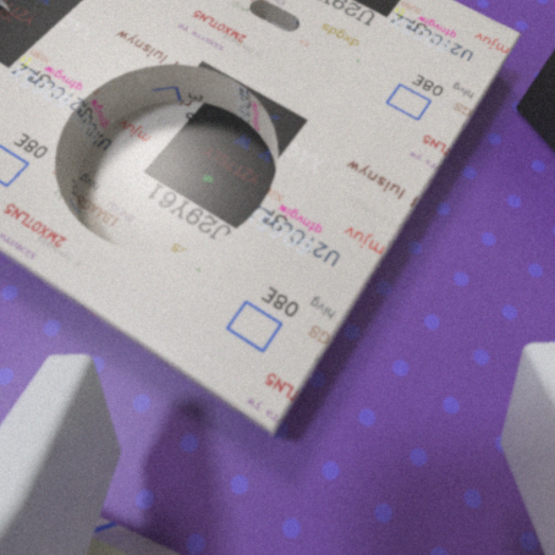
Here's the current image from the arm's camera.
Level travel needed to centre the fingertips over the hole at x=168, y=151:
61 millimetres
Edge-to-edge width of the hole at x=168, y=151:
47 millimetres
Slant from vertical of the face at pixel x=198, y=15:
90 degrees
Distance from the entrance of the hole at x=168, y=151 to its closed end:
13 millimetres
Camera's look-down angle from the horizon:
70 degrees
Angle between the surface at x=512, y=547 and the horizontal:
0 degrees
